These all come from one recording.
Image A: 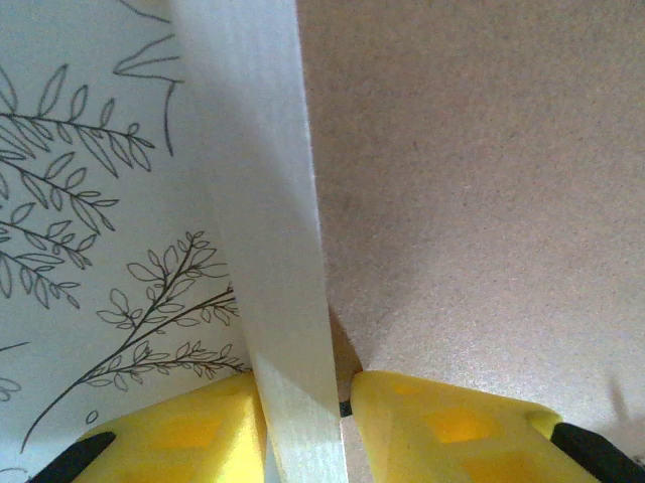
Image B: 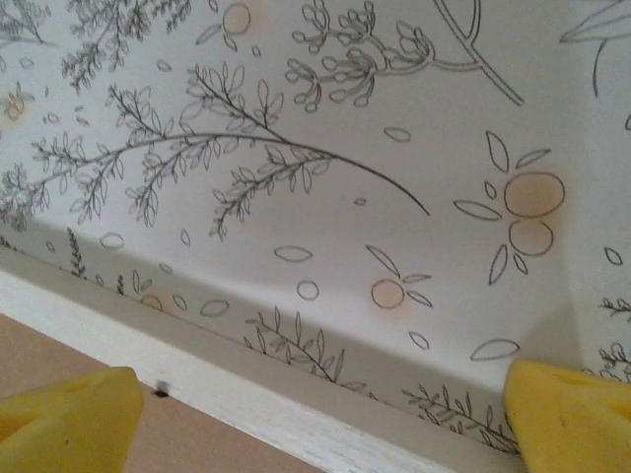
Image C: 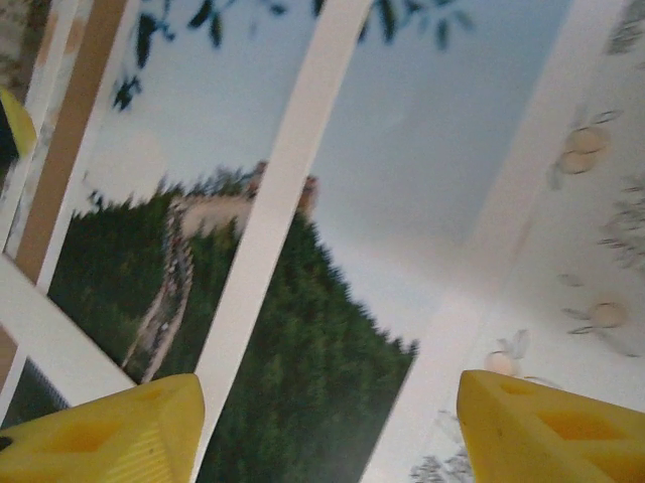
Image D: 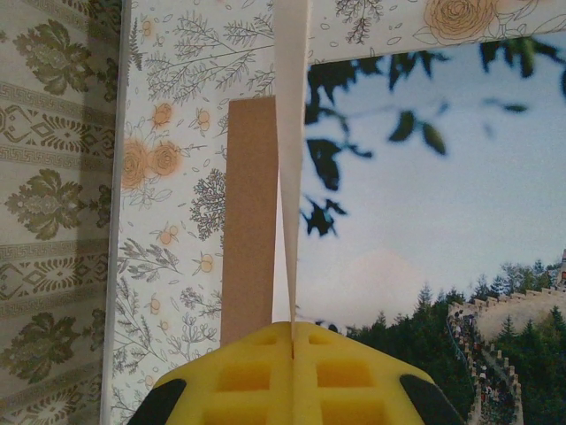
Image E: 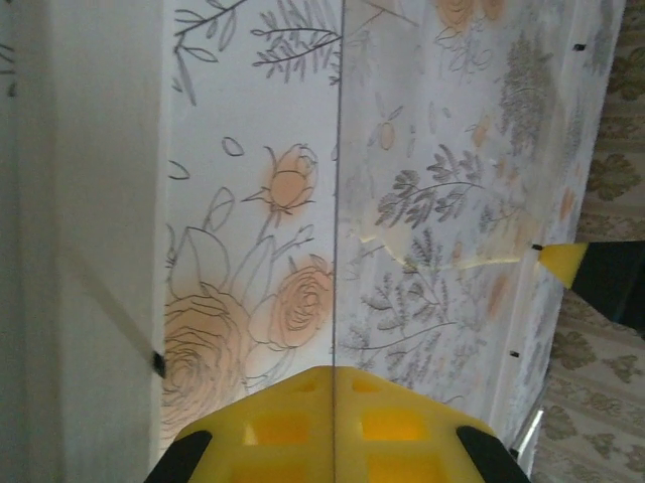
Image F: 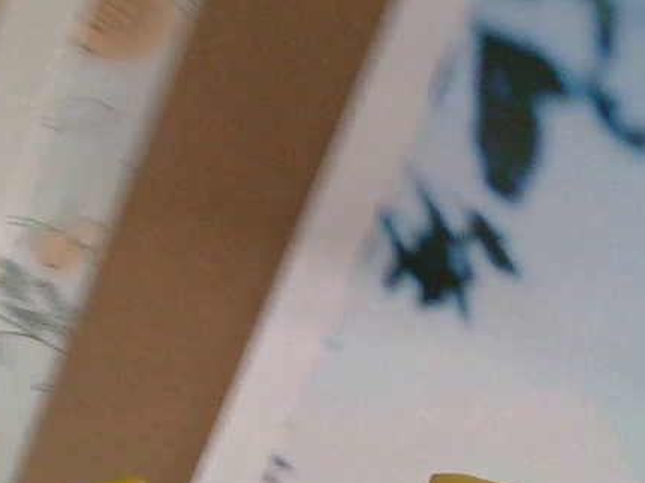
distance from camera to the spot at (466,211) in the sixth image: 0.147 m.
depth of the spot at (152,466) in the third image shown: 0.069 m.
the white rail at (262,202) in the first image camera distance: 0.070 m.
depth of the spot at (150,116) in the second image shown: 0.124 m.
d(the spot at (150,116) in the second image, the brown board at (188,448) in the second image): 0.110 m.
